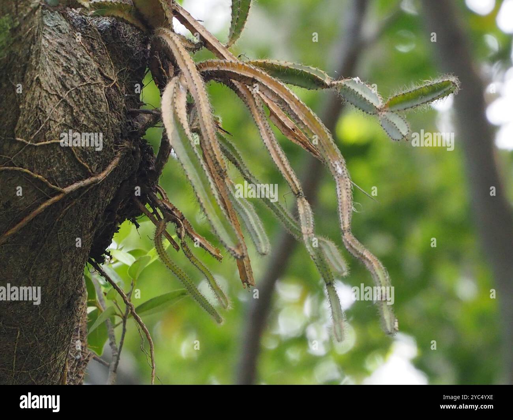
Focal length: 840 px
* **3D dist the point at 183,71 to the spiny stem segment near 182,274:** 287 mm
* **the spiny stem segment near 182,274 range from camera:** 1146 mm
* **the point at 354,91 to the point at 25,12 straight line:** 429 mm
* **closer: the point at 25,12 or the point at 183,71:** the point at 25,12
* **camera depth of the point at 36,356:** 1006 mm
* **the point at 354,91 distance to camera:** 1085 mm
